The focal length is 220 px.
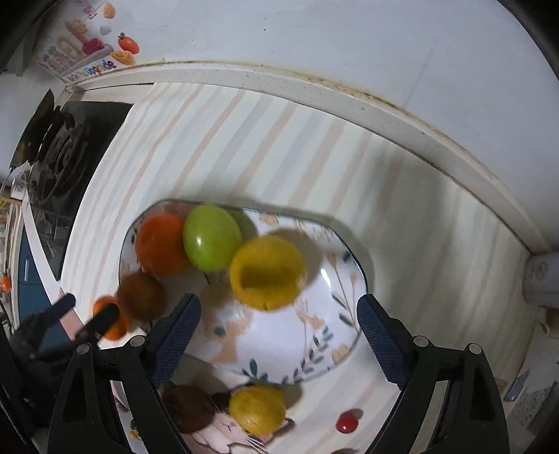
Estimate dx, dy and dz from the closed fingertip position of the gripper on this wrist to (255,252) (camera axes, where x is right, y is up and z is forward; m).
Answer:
(-0.018, 0.026, 0.029)

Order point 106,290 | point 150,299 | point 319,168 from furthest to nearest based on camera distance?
point 106,290, point 319,168, point 150,299

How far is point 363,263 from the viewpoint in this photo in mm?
206

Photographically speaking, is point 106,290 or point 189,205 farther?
point 106,290

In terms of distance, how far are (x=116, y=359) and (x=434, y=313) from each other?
27.5 centimetres

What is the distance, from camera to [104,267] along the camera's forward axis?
25.4 centimetres

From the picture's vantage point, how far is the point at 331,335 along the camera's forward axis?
0.187m

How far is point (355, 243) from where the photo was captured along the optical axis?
0.210 m

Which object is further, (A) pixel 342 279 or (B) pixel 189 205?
(B) pixel 189 205

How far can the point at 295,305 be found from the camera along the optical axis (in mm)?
203

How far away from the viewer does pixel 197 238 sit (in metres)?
0.170

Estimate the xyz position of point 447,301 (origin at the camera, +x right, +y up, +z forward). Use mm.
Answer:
(196, -74, 185)

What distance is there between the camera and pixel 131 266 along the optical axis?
223 mm

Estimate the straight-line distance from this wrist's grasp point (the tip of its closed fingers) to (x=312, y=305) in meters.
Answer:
0.083

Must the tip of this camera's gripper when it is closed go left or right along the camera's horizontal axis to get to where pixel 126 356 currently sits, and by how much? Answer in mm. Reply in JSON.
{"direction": "left", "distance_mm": 58}

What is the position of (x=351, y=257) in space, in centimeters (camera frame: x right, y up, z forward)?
(6.4, -1.7, 18.0)

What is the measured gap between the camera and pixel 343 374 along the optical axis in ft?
0.631

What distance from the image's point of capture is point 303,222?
0.192 meters

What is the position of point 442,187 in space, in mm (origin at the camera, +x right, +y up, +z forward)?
(199, 61, 201)

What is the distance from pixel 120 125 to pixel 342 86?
0.393 metres

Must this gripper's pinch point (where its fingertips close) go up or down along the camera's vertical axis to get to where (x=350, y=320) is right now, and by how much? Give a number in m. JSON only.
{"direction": "down", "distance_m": 0.039}

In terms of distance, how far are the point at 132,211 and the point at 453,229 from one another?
16.54 inches

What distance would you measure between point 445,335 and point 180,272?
31.1cm

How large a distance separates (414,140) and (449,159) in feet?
0.160

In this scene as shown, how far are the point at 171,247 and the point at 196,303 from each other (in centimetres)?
9.9

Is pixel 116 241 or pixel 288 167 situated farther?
pixel 116 241

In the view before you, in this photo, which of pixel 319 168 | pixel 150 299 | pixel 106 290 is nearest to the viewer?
pixel 150 299
